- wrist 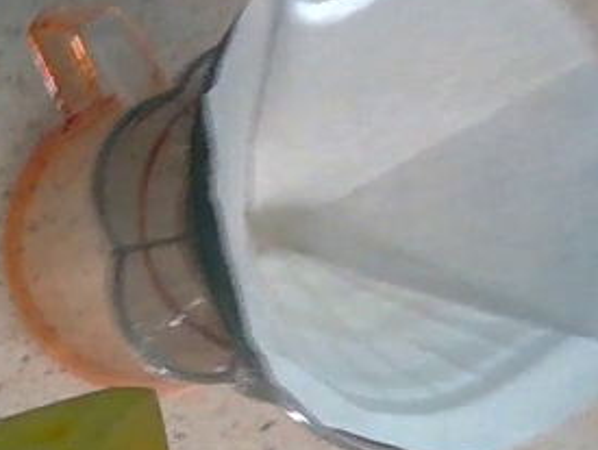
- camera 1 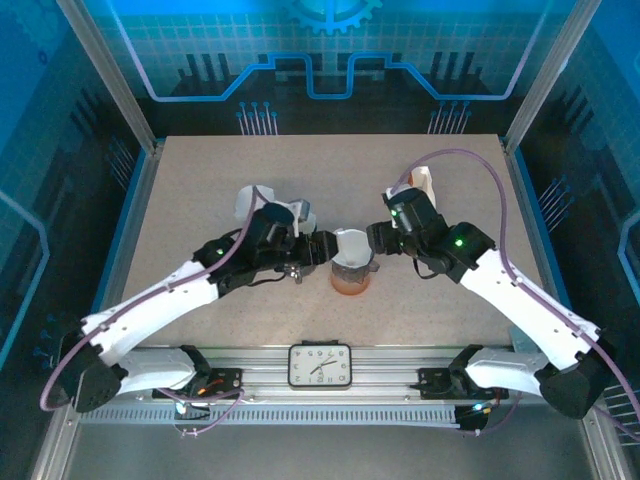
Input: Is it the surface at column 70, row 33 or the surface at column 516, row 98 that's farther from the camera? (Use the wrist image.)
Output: The surface at column 70, row 33
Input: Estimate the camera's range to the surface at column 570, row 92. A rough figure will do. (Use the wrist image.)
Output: 188 mm
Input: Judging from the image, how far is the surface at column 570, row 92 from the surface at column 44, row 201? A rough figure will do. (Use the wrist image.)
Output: 180 mm
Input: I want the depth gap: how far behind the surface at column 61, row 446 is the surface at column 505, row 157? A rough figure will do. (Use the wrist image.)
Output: 116 mm
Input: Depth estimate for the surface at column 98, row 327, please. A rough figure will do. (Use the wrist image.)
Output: 300 mm
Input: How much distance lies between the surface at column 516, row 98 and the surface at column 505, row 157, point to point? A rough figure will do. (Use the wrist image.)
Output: 14 mm
